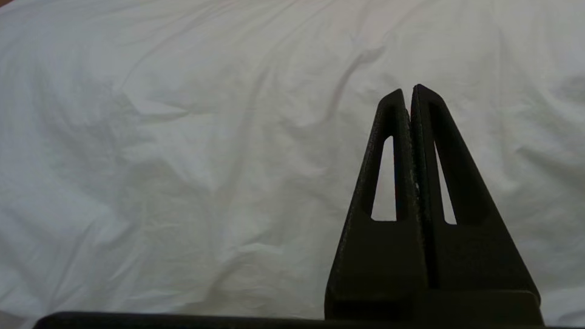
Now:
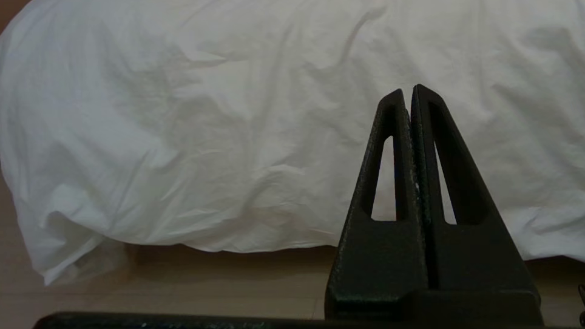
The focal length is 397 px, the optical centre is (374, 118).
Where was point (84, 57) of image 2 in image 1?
[15, 106]
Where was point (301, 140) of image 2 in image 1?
[279, 213]
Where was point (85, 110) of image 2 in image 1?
[14, 173]
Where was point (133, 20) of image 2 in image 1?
[75, 61]
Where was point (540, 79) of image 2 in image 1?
[578, 140]
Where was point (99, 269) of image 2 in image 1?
out of view
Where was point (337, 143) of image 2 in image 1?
[324, 215]
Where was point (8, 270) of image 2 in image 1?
out of view
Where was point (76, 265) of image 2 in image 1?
out of view
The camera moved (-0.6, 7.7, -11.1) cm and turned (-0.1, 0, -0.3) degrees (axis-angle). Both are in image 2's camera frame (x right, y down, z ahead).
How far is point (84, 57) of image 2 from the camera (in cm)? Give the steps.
Same point in image 1: (15, 106)
Lens distortion: small
With the camera's turn undone = (15, 106) rotated by (0.1, 0, 0.3) degrees = (15, 103)
Shift in x = 15 - 84 = -69 px
Pixels from centre = 15 - 374 = -359 px
Depth = (focal length * move right - pixels from centre * move ahead) / shift = (397 * (-0.6) - (-359) * (-11.1)) / (-69) = (-238.2 - 3984.9) / (-69) = -4223.1 / (-69) = 61.2 cm
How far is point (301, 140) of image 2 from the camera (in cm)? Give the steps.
Same point in image 1: (279, 213)
Lens distortion: small
With the camera's turn undone = (279, 213) rotated by (0.1, 0, 0.3) degrees = (279, 212)
Shift in y = 212 - 140 = 72 px
Pixels from centre = 212 - 118 = 94 px
Depth = (focal length * move down - pixels from centre * move ahead) / shift = (397 * 7.7 - 94 * (-11.1)) / 72 = (3056.9 - (-1043.4)) / 72 = 4100.3 / 72 = 56.9 cm
